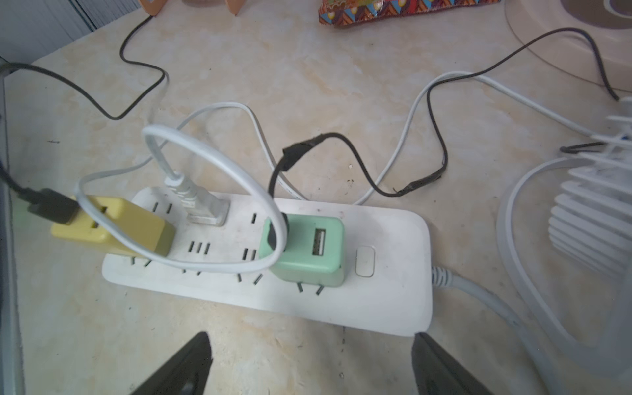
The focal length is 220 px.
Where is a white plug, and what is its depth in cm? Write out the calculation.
Pixel: (207, 209)
Opposite edges: (167, 187), (224, 220)
Size in the image = √((224 − 167)² + (220 − 187)²) = 66 px
Real size ≈ 4.1 cm
Distance = focal length × real size / size in the image = 220 × 4.1 / 66 = 13.7 cm
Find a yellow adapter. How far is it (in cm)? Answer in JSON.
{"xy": [150, 231], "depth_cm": 14.1}
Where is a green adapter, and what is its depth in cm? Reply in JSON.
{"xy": [310, 262], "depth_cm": 10.0}
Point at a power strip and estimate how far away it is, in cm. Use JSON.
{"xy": [382, 299], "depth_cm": 13.0}
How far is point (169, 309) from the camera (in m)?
0.170
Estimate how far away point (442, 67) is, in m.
0.226
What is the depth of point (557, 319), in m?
0.138
